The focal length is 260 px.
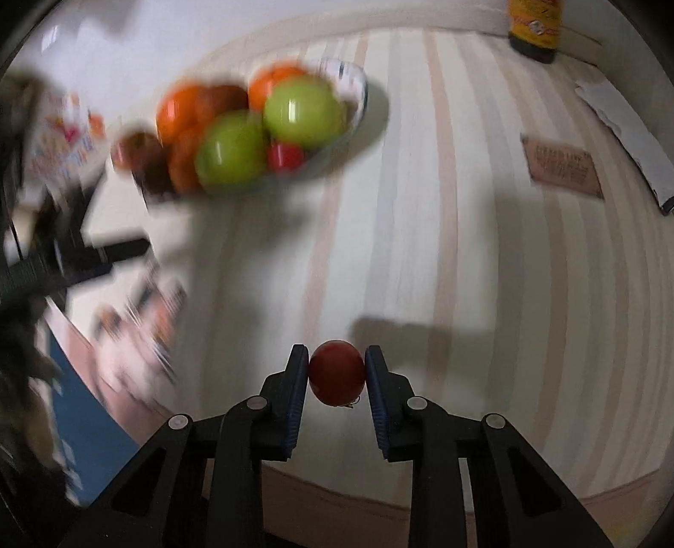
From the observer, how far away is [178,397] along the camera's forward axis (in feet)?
0.659

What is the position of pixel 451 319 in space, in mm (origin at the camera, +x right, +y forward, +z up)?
(68, 146, -26)

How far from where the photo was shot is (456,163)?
167 millimetres

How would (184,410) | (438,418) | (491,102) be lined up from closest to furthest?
1. (438,418)
2. (491,102)
3. (184,410)

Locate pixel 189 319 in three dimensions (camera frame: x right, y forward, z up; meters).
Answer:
(-0.137, 0.215, -0.041)

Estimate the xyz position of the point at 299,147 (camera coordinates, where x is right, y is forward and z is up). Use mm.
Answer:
(-26, 170, 89)

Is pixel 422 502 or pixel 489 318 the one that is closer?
pixel 422 502

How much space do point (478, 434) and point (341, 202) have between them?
0.168 m

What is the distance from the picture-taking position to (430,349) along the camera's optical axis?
0.477 ft

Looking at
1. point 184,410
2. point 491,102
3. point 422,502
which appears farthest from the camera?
point 184,410

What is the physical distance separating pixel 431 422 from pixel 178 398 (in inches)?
9.40

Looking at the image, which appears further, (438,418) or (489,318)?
(489,318)

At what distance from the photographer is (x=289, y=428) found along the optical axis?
2.62 inches

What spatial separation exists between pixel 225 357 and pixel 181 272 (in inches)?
4.12

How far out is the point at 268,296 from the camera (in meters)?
0.190

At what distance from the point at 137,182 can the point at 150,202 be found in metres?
0.029

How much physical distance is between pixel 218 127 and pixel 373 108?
134 millimetres

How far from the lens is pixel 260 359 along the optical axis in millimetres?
180

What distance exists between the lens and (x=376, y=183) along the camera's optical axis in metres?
0.183

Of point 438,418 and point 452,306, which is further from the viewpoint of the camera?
point 452,306

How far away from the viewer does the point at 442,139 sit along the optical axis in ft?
0.573

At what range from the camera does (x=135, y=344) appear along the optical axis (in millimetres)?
241

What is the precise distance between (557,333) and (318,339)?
15.9 cm
